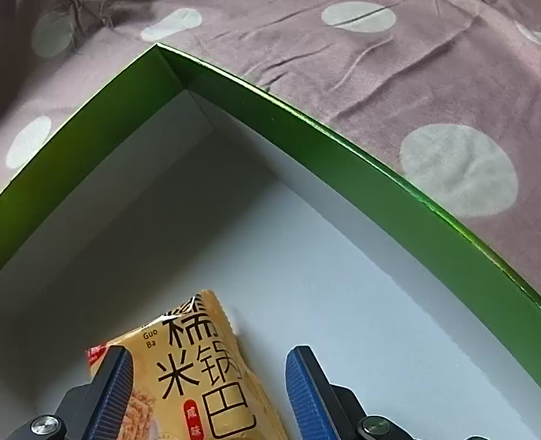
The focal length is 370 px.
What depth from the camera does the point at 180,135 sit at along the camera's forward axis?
0.723 ft

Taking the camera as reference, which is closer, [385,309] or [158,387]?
[158,387]

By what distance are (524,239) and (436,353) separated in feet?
0.25

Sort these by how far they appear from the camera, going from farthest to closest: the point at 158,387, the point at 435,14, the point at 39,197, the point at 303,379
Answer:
the point at 435,14, the point at 39,197, the point at 158,387, the point at 303,379

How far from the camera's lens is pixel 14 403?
155 mm

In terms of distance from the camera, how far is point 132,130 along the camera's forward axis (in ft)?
0.66

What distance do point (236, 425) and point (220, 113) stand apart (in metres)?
0.15

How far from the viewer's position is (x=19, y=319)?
0.20 m

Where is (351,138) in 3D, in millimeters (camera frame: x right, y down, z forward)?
(48, -47, 210)

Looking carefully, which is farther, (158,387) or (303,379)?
(158,387)

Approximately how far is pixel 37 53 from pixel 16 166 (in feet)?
0.66

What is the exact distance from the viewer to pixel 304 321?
15.6 centimetres

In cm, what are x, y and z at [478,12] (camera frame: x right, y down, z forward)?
(19.7, -19.0, 26.3)

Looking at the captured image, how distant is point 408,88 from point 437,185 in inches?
3.21

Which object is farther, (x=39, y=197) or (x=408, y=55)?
(x=408, y=55)

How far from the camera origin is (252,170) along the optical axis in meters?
0.21

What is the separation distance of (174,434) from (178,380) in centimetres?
2.1

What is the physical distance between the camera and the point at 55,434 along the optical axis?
2.42 inches

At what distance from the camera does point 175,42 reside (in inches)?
12.83

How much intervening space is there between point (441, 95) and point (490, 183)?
7.4 centimetres

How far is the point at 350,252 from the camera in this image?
0.17 metres

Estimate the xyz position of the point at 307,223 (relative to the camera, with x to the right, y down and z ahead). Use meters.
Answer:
(0.018, 0.001, 0.181)

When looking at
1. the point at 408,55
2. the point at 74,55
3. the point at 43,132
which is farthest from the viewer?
the point at 74,55
